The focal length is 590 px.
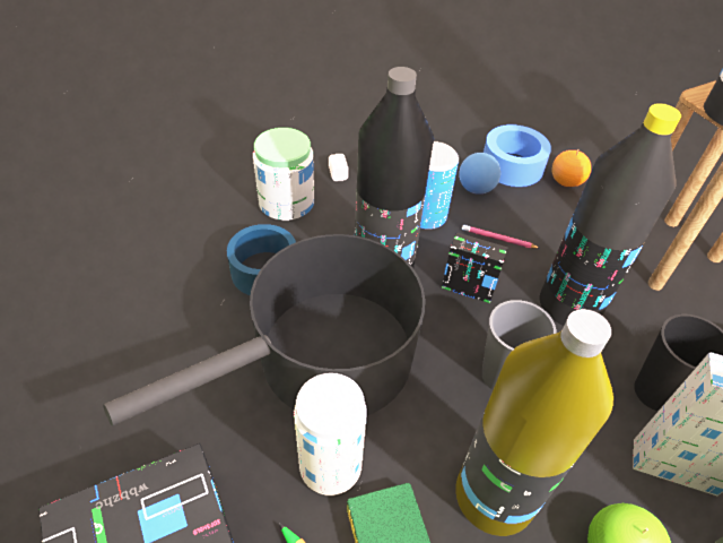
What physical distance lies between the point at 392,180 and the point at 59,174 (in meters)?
0.610

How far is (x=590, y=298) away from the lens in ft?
2.450

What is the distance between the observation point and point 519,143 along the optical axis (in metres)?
1.031

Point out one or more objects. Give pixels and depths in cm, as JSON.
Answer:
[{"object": "box", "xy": [473, 267], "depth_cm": 78.1}, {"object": "cup", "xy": [514, 332], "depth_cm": 72.0}, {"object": "bottle", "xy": [536, 424], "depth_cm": 44.3}, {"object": "ball", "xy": [479, 173], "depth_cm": 92.4}]

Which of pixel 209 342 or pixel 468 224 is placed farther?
pixel 468 224

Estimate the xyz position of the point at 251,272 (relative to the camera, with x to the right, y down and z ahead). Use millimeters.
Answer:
(-146, 1, 777)

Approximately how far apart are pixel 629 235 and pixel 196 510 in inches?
21.23

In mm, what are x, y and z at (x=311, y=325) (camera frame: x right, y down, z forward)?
(-67, 71, 778)

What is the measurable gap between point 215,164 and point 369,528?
0.654 meters

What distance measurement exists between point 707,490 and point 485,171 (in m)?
0.520

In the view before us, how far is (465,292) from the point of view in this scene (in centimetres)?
82.1

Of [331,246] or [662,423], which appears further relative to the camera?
[331,246]

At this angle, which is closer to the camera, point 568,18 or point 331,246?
point 331,246

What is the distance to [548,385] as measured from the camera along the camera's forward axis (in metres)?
0.431

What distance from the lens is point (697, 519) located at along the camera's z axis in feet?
2.074

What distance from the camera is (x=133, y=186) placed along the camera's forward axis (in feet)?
3.127

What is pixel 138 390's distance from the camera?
21.83 inches

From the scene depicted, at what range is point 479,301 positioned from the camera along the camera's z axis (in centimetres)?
82.1
